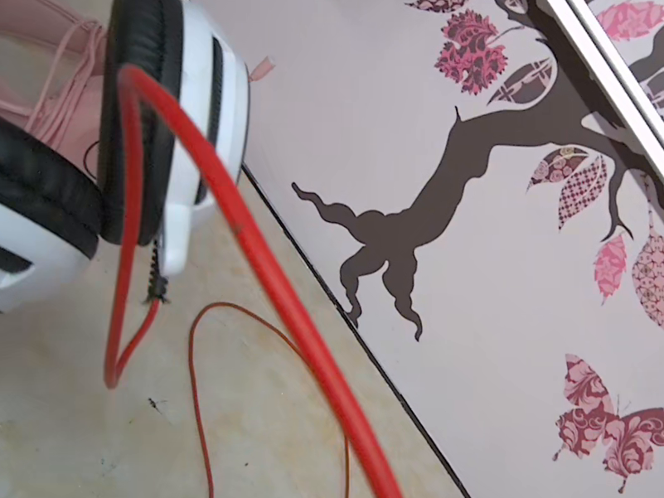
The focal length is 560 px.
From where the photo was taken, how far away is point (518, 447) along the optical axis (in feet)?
2.353

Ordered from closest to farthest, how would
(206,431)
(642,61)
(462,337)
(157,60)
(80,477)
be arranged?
1. (157,60)
2. (80,477)
3. (206,431)
4. (642,61)
5. (462,337)

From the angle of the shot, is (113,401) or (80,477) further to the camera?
(113,401)

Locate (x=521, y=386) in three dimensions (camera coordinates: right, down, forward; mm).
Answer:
(251, 169, 699)

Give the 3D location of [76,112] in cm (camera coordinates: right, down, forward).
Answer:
(-19.1, -9.9, 47.3)

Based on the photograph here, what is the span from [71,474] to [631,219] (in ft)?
1.883

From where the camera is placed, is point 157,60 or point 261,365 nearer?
point 157,60

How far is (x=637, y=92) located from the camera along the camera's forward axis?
526mm

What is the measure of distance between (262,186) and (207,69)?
21.08 inches

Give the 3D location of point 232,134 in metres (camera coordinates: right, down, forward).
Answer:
(-0.039, -0.045, 0.246)

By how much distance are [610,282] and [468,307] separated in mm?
178

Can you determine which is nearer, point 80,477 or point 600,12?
point 80,477

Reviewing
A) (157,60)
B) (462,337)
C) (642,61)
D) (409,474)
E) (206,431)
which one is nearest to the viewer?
(157,60)

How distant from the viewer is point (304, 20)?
0.705 metres

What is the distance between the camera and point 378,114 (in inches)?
27.36

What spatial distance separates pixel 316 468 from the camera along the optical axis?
1.796ft

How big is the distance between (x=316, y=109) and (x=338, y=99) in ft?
0.108

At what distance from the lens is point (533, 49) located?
60.0cm

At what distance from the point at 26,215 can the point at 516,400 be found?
2.105 ft

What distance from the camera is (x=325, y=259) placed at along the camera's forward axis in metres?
0.768

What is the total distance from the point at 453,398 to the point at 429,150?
313 millimetres

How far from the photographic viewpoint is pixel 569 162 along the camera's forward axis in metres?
0.611

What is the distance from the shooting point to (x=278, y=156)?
760mm
